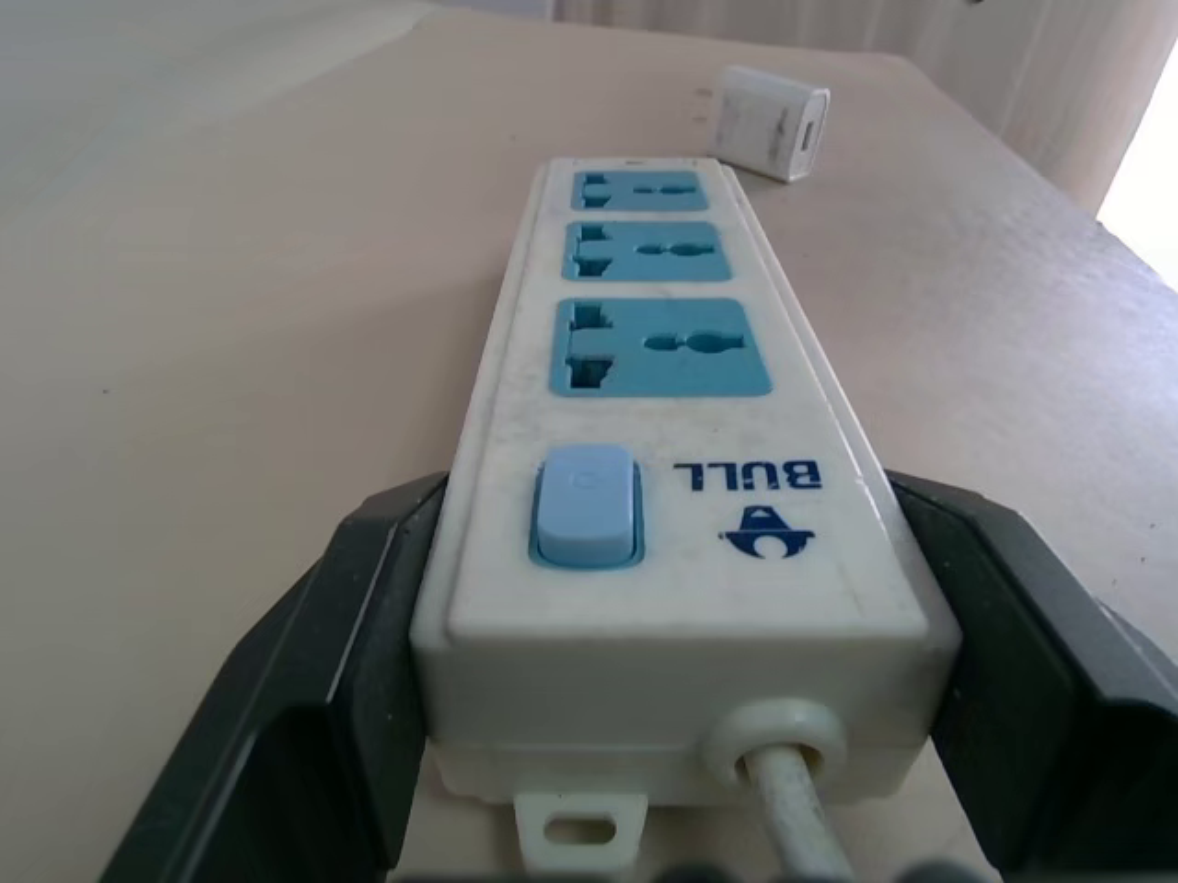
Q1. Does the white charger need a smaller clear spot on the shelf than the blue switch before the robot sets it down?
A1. no

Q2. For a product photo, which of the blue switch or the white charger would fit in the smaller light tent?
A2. the blue switch

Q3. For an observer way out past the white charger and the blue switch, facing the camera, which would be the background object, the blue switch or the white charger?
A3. the blue switch

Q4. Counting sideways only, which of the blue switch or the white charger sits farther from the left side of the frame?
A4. the white charger

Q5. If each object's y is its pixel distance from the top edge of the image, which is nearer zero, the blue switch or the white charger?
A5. the white charger

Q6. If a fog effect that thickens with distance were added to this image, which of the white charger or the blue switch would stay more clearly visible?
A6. the blue switch

